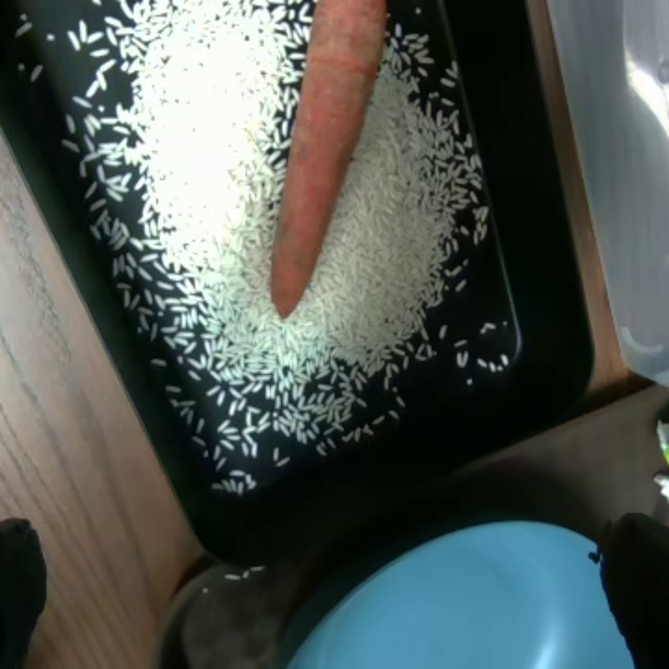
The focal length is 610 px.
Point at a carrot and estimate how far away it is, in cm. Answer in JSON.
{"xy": [344, 52], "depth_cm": 21.5}
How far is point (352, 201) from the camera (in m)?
0.26
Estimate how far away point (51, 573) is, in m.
0.26
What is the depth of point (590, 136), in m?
0.27
